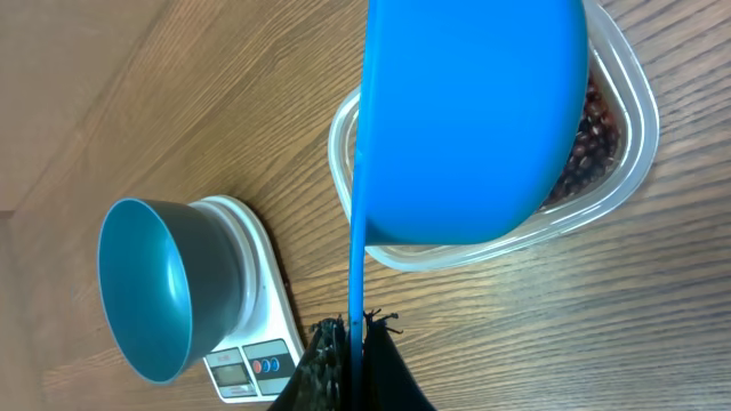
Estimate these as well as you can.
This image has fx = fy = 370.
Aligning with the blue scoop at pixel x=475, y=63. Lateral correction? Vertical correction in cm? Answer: right by 2 cm / up by 7 cm
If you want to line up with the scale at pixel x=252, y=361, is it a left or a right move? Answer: left
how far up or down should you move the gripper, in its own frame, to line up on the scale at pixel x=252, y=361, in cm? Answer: down by 23 cm
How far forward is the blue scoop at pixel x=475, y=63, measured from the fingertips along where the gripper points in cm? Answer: 1 cm
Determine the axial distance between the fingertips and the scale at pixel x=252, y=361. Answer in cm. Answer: 21 cm
